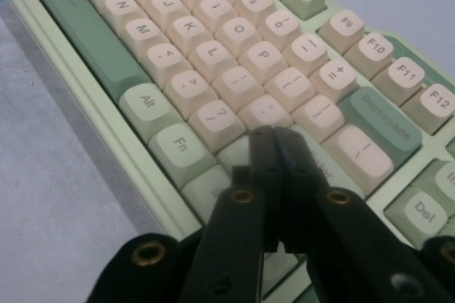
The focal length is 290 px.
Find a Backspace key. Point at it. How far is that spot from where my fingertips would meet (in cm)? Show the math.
Where the fingertips would meet: at (271, 160), depth ≈ 11.2 cm
Backspace key: at (385, 121), depth ≈ 12.1 cm
Forward = object depth - fingertip depth = 12.1 - 11.2 = 0.9 cm
Right of the fingertips ≈ 4.9 cm
Down from the fingertips ≈ -1.6 cm
Total distance = sqrt(forward^2 + right^2 + down^2) = sqrt(0.9^2 + 4.9^2 + (-1.6)^2) = 5.2 cm
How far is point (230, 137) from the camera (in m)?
0.113
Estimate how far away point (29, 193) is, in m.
0.118
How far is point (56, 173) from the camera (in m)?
0.123
